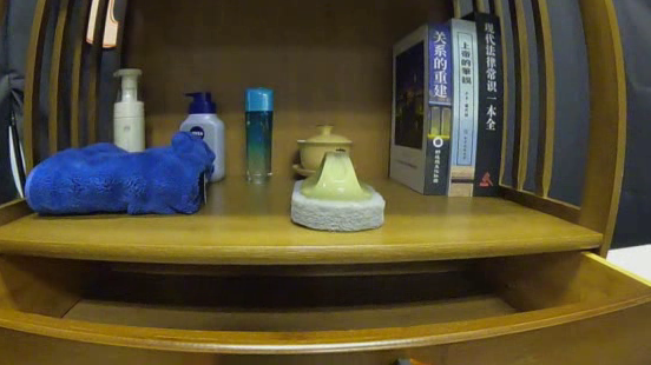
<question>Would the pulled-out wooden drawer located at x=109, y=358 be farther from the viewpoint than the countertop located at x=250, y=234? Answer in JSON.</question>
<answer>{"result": false}</answer>
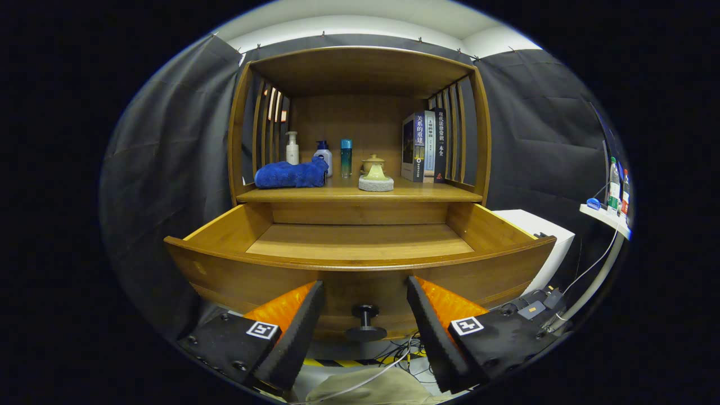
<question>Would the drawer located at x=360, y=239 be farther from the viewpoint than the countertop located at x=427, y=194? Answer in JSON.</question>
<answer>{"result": true}</answer>
